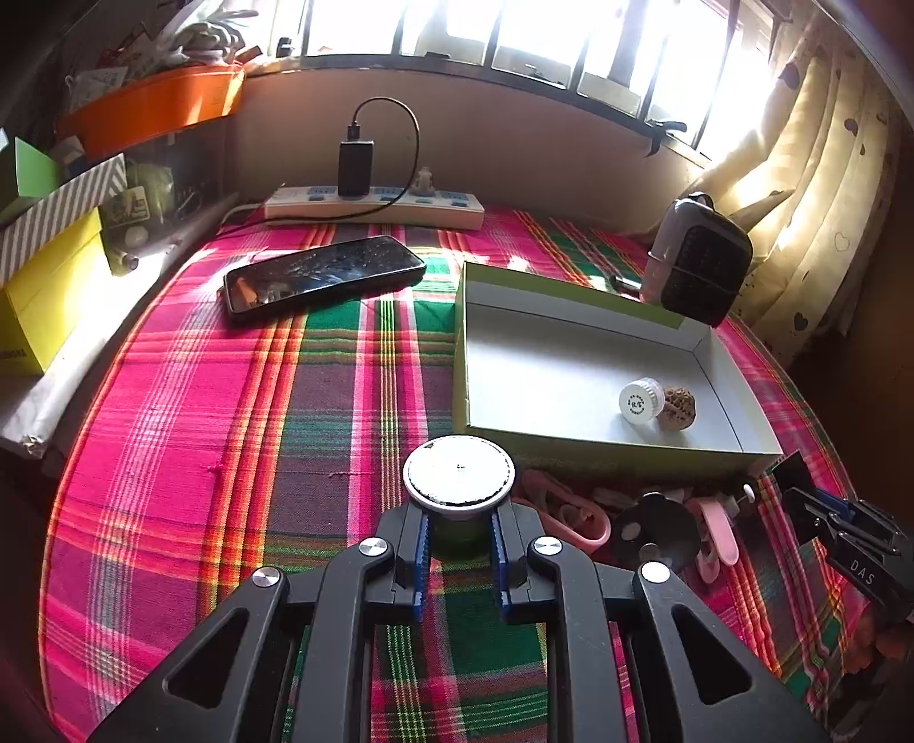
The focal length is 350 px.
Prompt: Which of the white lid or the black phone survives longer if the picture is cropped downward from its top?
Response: the white lid

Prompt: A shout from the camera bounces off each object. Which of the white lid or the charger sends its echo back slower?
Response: the charger

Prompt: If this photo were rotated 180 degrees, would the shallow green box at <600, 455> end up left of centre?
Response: yes

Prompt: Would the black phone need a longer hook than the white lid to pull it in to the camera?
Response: yes

